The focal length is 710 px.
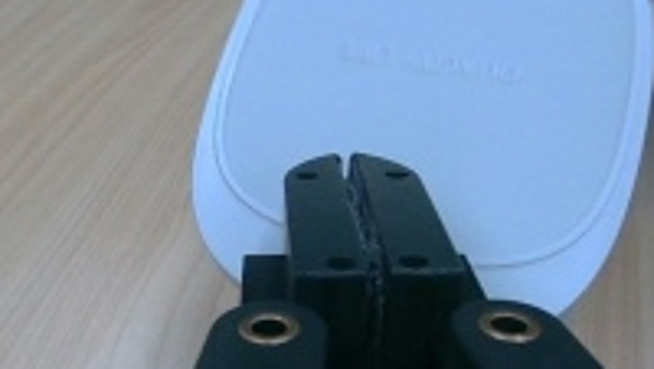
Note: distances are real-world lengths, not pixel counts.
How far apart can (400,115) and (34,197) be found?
212 mm

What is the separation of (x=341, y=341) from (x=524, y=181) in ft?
0.20

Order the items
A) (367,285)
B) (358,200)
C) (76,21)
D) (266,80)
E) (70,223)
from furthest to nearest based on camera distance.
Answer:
1. (76,21)
2. (70,223)
3. (266,80)
4. (358,200)
5. (367,285)

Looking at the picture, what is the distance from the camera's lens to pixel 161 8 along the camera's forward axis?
441 mm

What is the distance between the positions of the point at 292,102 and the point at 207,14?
0.982 feet

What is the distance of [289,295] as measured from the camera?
0.09 meters

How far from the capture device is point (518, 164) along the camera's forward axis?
0.14 metres

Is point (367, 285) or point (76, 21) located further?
point (76, 21)

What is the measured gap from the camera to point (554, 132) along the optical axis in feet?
0.46

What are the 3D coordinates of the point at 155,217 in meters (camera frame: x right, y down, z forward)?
(-0.072, 0.014, 0.293)

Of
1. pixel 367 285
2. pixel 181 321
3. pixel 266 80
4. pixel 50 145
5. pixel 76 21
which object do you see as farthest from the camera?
pixel 76 21

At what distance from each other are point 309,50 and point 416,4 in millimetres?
27

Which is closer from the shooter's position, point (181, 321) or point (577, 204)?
point (577, 204)

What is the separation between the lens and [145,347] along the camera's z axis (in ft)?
0.79

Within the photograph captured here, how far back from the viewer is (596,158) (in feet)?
0.44

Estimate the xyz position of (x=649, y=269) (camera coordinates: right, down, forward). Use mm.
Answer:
(121, 32, 270)

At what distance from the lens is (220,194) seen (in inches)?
5.50

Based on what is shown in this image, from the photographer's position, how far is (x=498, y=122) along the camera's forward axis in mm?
143

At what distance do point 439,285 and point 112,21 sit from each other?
38.7 cm

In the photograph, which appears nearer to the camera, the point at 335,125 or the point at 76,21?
the point at 335,125

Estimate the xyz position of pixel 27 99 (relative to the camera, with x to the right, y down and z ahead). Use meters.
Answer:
(-0.155, -0.044, 0.363)

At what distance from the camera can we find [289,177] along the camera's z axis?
4.50 inches

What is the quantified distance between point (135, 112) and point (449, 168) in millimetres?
248
